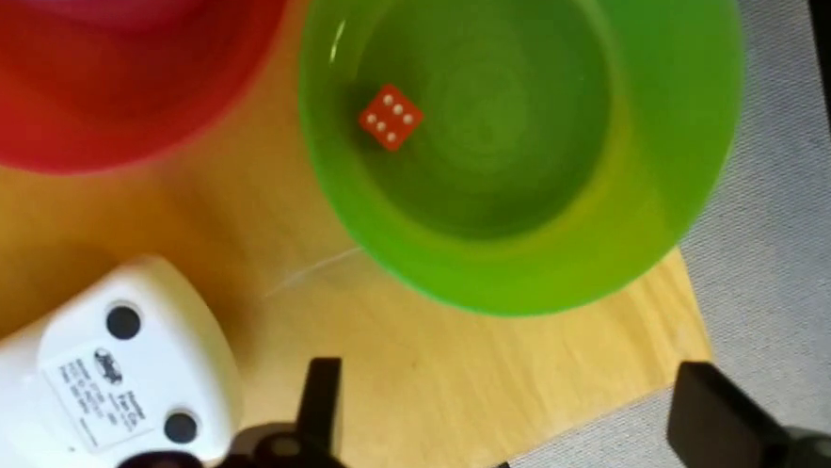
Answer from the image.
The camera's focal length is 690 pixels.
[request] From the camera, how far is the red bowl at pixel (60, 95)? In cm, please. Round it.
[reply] ~21 cm
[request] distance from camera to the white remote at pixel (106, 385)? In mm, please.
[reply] ~191 mm
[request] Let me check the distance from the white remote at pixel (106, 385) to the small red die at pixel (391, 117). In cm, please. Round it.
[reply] ~11 cm
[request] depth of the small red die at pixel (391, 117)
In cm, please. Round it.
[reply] ~21 cm
